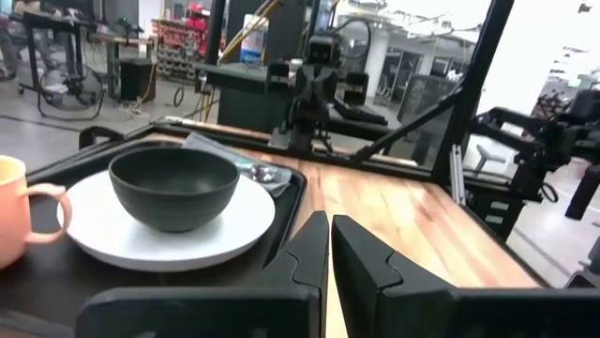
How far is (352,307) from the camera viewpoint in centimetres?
7.8

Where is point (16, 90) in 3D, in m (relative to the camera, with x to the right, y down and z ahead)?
(-2.647, -0.752, 2.780)

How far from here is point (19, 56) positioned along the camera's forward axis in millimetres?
3365

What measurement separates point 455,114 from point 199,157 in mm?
717

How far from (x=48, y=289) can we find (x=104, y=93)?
11.602ft

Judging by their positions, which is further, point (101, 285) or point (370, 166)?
point (370, 166)

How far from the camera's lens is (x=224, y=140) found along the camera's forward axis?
2.967 ft

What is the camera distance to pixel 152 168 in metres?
0.449

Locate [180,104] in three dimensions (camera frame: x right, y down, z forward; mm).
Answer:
(-1317, -726, 3263)

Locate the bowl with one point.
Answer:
[173, 188]

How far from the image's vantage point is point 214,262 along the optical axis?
346 mm

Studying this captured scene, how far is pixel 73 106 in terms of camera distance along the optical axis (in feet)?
8.844

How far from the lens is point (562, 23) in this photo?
8.787 ft

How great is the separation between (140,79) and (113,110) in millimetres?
1077

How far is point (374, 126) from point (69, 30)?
3684mm

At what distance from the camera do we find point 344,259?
0.275 ft

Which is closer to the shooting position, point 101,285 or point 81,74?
point 101,285

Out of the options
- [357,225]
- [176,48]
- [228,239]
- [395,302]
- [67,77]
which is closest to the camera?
[395,302]
